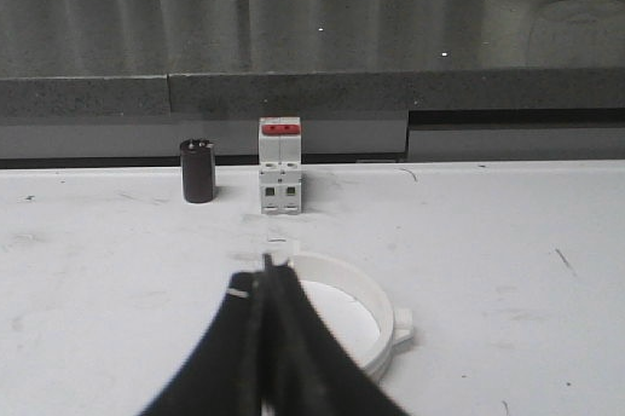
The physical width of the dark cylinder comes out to 0.028 metres.
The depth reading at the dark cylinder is 0.515 metres.
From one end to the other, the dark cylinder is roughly 0.057 metres.
